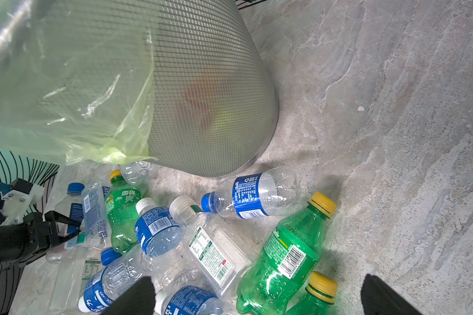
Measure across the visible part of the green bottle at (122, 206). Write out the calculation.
Real span ≈ 12.6 cm
Edges: (118, 252), (125, 180)
Span in the image = sqrt((125 - 118)^2 + (252 - 180)^2) = 72 px
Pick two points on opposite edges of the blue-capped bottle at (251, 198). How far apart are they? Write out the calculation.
Real span ≈ 5.3 cm
Edges: (250, 175), (253, 217)
Span in the image = sqrt((253 - 250)^2 + (217 - 175)^2) = 42 px
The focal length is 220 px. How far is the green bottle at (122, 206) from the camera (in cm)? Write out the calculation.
Distance from the camera = focal length * real span / span in the image = 220 * 12.6 / 72 = 38.5 cm
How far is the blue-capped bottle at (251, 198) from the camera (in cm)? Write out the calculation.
Distance from the camera = focal length * real span / span in the image = 220 * 5.3 / 42 = 27.8 cm
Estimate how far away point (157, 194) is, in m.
0.434
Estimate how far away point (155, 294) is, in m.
0.098
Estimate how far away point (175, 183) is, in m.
0.421
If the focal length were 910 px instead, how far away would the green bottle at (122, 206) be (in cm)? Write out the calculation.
Distance from the camera = focal length * real span / span in the image = 910 * 12.6 / 72 = 159.2 cm
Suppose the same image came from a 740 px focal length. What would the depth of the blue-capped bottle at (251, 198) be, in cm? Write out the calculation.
Distance from the camera = focal length * real span / span in the image = 740 * 5.3 / 42 = 93.4 cm
